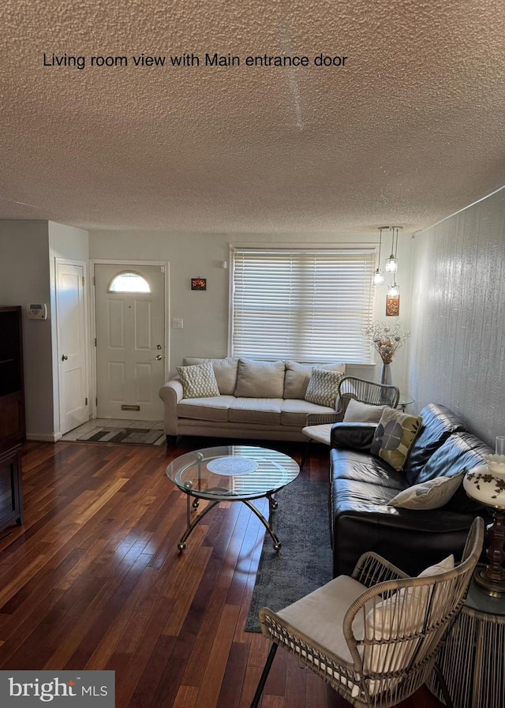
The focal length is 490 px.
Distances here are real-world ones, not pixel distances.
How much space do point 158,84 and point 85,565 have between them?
8.87 ft

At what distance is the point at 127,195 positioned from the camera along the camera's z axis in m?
3.62

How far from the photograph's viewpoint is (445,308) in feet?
13.6

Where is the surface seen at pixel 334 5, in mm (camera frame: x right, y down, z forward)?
(195, -834, 1167)

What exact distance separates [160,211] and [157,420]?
298 centimetres

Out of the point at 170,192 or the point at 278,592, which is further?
the point at 170,192

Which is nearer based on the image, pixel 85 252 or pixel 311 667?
pixel 311 667

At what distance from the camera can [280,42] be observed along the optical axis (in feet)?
4.45

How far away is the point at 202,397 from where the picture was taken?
564 cm

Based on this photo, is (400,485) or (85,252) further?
(85,252)

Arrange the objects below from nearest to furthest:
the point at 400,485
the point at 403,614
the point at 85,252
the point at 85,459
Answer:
the point at 403,614 → the point at 400,485 → the point at 85,459 → the point at 85,252

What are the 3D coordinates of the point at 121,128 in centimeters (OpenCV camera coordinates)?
(-56, -97, 210)

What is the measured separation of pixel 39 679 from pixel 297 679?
3.70 ft

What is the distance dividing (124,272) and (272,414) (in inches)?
105

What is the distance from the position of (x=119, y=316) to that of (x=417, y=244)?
146 inches

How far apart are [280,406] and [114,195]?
2.85 m

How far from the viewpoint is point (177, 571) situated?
2.99m

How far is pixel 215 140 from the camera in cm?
227

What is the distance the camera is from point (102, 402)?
643 cm

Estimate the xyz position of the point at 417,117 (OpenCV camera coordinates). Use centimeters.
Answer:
(65, -93, 191)

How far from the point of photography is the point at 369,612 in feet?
5.31

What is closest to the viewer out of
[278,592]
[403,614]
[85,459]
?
[403,614]

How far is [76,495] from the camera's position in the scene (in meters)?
4.06
